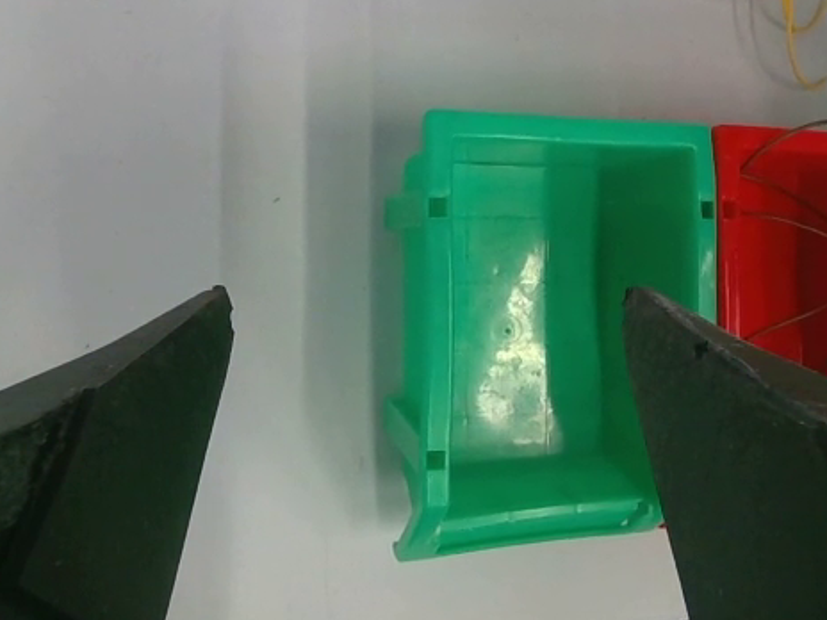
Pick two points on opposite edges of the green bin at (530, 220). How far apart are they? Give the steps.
Physical size ≈ 17.6 cm
Edges: (549, 538), (552, 117)
Size in pixels = √((552 - 549)² + (538 - 117)²) = 421 px
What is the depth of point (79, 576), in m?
0.086
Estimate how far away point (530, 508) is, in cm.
29.2
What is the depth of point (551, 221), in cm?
34.4
